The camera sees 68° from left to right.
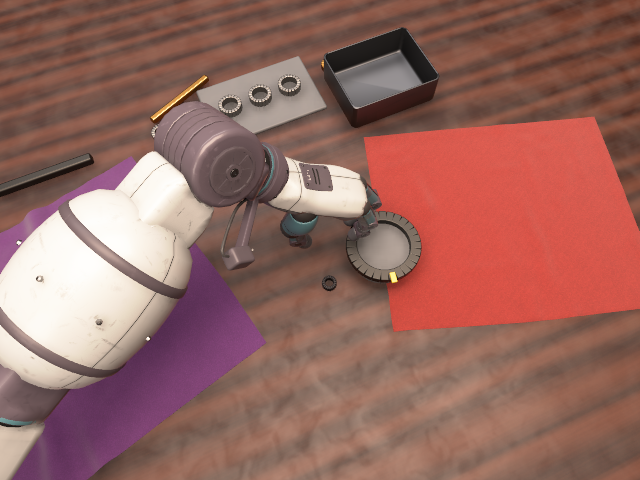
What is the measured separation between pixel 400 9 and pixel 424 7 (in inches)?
1.86

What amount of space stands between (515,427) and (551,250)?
0.267 m

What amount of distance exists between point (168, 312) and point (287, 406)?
263 mm

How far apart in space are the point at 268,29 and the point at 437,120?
1.220ft

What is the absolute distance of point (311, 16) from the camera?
92.9cm

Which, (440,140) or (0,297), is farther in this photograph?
(440,140)

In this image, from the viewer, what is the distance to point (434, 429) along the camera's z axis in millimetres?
626

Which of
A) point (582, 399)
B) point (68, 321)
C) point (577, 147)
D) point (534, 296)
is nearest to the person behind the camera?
point (68, 321)

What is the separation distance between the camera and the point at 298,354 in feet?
2.191

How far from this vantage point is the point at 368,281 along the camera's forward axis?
27.93 inches

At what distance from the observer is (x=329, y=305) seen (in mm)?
696

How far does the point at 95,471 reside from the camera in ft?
2.000

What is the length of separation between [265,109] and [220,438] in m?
0.529

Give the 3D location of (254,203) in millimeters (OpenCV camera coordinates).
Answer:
(-68, -38, 500)

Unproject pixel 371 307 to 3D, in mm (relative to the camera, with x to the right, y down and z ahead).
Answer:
(75, 98, 693)

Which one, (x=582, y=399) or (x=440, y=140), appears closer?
(x=582, y=399)

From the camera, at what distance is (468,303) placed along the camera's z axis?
2.272 feet

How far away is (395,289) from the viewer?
702mm

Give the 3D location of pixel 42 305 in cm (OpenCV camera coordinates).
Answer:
(-22.2, 5.2, 38.3)

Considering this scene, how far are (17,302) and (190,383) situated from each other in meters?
0.312

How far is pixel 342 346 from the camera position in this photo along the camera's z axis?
2.203ft

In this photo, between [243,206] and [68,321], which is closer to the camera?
[68,321]

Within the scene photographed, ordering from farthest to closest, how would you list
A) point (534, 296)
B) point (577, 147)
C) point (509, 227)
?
point (577, 147), point (509, 227), point (534, 296)
